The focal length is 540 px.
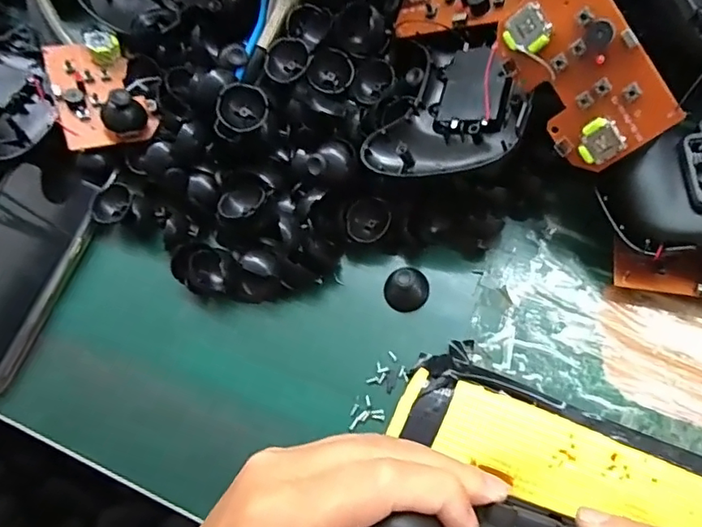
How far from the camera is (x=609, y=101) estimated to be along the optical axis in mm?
263

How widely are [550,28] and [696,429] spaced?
8.59 inches

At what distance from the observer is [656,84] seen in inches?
9.87

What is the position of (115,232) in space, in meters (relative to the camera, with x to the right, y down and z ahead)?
(-0.157, -0.020, 0.388)

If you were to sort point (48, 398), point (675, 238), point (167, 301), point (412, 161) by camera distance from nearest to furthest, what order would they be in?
1. point (675, 238)
2. point (412, 161)
3. point (48, 398)
4. point (167, 301)

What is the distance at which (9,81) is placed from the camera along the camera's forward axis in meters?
0.426

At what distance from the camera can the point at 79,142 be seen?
1.223 ft

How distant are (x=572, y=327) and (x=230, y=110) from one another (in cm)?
23.2

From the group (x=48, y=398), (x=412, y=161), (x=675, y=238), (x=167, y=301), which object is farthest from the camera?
(x=167, y=301)

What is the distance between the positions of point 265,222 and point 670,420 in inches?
9.84

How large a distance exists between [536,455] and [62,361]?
298 millimetres

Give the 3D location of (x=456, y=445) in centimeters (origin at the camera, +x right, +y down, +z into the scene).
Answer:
(5.5, 9.3, 27.0)

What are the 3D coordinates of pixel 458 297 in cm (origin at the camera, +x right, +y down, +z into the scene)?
(6.6, 2.1, 31.8)

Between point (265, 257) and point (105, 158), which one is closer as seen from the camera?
point (265, 257)

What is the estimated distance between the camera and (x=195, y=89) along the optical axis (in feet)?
1.107

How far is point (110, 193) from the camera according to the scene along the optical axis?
14.69 inches

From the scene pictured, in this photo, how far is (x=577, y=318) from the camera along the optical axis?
0.982ft

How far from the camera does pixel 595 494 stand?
24.7cm

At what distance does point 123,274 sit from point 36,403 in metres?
0.095

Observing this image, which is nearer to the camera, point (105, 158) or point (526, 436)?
point (526, 436)

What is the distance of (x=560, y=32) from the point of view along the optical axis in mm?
264

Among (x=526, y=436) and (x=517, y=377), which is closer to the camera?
(x=526, y=436)

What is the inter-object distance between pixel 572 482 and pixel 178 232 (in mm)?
267
